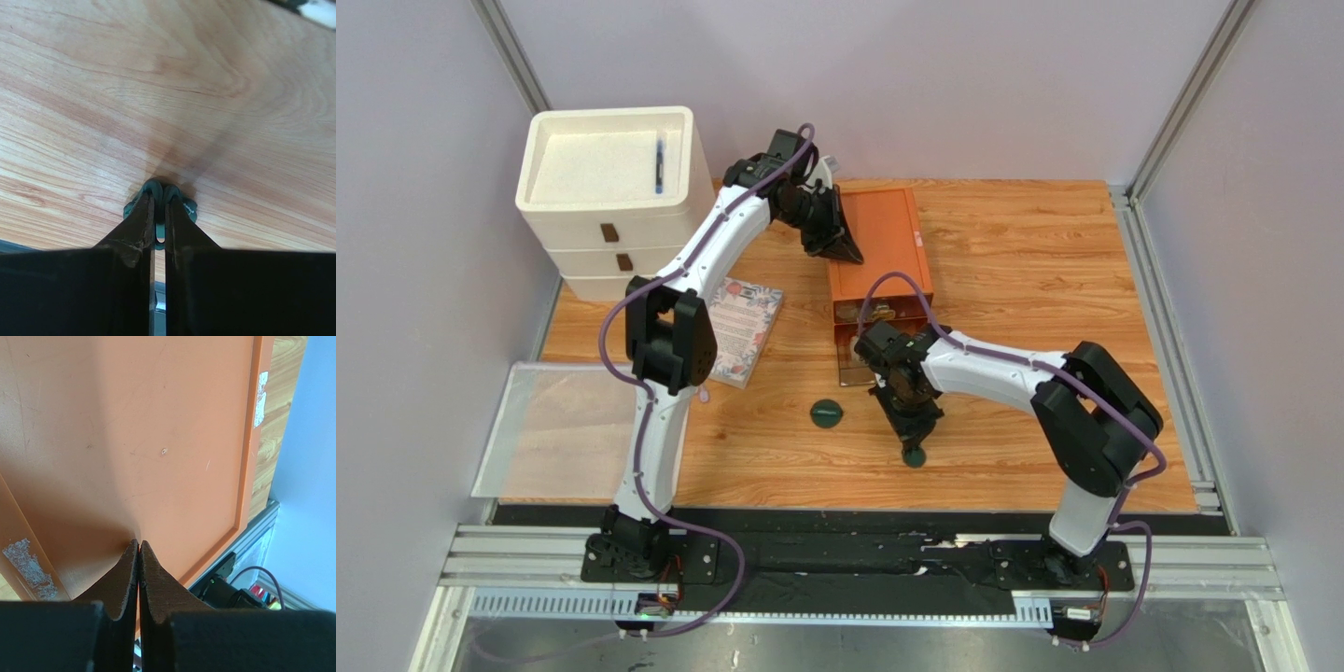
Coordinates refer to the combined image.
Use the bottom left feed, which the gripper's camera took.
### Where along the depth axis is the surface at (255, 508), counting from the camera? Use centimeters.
The surface at (255, 508) has a depth from the camera of 70.8 centimeters.

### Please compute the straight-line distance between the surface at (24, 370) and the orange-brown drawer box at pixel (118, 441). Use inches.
The distance separating the surface at (24, 370) and the orange-brown drawer box at pixel (118, 441) is roughly 1.7 inches.

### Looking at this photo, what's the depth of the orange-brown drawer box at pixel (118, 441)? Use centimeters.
The orange-brown drawer box at pixel (118, 441) lies at roughly 11.5 centimeters from the camera.

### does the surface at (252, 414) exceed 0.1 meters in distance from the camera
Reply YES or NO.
YES

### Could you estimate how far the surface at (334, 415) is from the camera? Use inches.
From the lens, the surface at (334, 415) is about 24.3 inches away.

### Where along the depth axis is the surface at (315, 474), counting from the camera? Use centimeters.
The camera sees the surface at (315, 474) at a depth of 69.7 centimeters.

